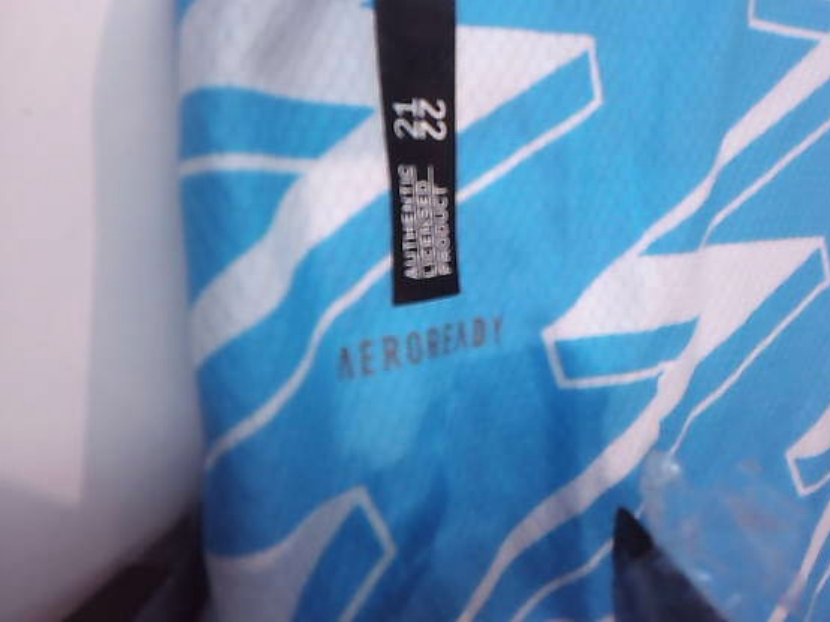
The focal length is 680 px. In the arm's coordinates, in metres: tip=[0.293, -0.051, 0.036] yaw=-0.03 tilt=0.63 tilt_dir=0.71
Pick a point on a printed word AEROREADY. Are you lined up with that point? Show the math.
Printed word AEROREADY: at (422, 349)
Where the gripper would land, going straight down: (367, 498)
Gap right in the picture ≈ 0.010 m
Gap up in the picture ≈ 0.022 m
Picture right, in the arm's axes = (cos(yaw), sin(yaw)) = (cos(-0.03), sin(-0.03)) = (1.000, -0.030)
Picture up, in the arm's axes = (-sin(yaw), cos(yaw)) = (0.030, 1.000)
Move = gap right · picture right + gap up · picture up = 0.010 · (1.000, -0.030) + 0.022 · (0.030, 1.000) = (0.011, 0.022) m
Goal = tip + move = (0.293, -0.051) + (0.011, 0.022) = (0.304, -0.029) m
Length of the move = √(0.011² + 0.022²) = 0.025 m
Lined up (within 0.02 m)? 0.025 ≥ 0.02, so no
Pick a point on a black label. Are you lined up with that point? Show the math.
Black label: at (416, 130)
Where the gripper would land, going straight down: (367, 498)
Gap right in the picture ≈ 0.007 m
Gap up in the picture ≈ 0.057 m
Picture right, in the arm's axes = (cos(yaw), sin(yaw)) = (cos(-0.03), sin(-0.03)) = (1.000, -0.030)
Picture up, in the arm's axes = (-sin(yaw), cos(yaw)) = (0.030, 1.000)
Move = gap right · picture right + gap up · picture up = 0.007 · (1.000, -0.030) + 0.057 · (0.030, 1.000) = (0.009, 0.057) m
Goal = tip + move = (0.293, -0.051) + (0.009, 0.057) = (0.302, 0.006) m
Length of the move = √(0.009² + 0.057²) = 0.058 m
Lined up (within 0.02 m)? 0.058 ≥ 0.02, so no
